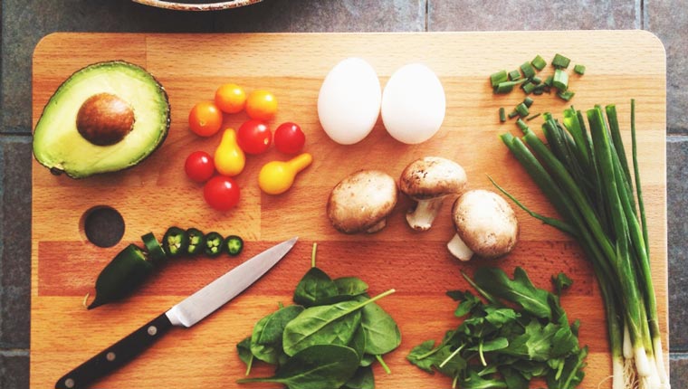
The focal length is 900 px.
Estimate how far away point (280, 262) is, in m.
0.622
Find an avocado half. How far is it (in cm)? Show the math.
Position in the image: (102, 120)
Endpoints: (33, 155), (164, 90)
Apparent size = √((164 - 33)² + (155 - 90)²) = 146 px
Physical size ≈ 9.4 cm
Distance = focal length × physical size / apparent size = 900 × 9.4 / 146 = 57.9 cm
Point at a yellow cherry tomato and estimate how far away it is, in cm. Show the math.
Position in the image: (281, 174)
Endpoints: (260, 187), (311, 156)
Apparent size = √((311 - 260)² + (187 - 156)²) = 60 px
Physical size ≈ 4.1 cm
Distance = focal length × physical size / apparent size = 900 × 4.1 / 60 = 61.5 cm
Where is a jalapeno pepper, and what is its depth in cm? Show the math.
Position in the image: (121, 275)
Endpoints: (89, 308), (144, 252)
Apparent size = √((144 - 89)² + (308 - 252)²) = 78 px
Physical size ≈ 5.3 cm
Distance = focal length × physical size / apparent size = 900 × 5.3 / 78 = 61.2 cm
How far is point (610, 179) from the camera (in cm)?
58.4
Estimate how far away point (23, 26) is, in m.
0.655
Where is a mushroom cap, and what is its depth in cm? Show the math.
Position in the image: (361, 201)
Endpoints: (330, 221), (393, 179)
Apparent size = √((393 - 330)² + (221 - 179)²) = 76 px
Physical size ≈ 4.9 cm
Distance = focal length × physical size / apparent size = 900 × 4.9 / 76 = 58.0 cm
